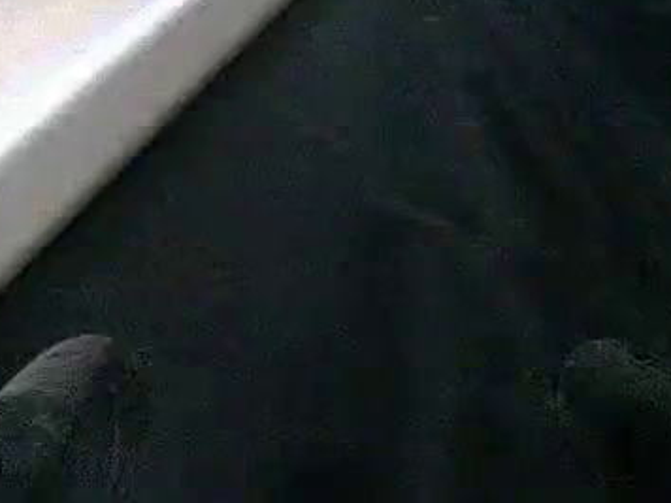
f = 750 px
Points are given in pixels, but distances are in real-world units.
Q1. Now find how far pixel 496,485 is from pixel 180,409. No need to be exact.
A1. ~7 centimeters

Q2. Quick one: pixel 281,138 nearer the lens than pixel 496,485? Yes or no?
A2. No

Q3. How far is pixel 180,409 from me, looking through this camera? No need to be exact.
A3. ~16 centimeters

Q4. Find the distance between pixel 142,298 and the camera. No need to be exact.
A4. ~18 centimeters

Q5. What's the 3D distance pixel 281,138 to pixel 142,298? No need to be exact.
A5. ~8 centimeters

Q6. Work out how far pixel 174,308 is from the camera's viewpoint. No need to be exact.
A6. ~18 centimeters

